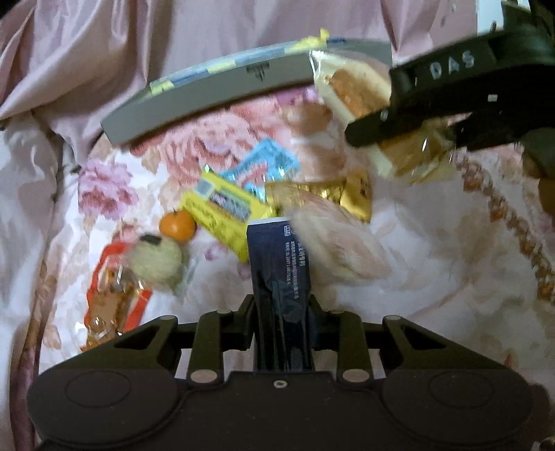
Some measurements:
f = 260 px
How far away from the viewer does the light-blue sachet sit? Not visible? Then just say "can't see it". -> The z-distance from the camera to the light-blue sachet is 257 millimeters.
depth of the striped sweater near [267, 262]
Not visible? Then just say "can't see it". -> can't see it
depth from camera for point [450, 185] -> In this image, the depth of point [450, 185] is roughly 229 millimeters.
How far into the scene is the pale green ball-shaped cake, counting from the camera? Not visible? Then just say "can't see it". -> The pale green ball-shaped cake is at a depth of 198 millimeters.
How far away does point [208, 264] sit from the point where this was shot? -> Point [208, 264] sits 220 millimeters from the camera.
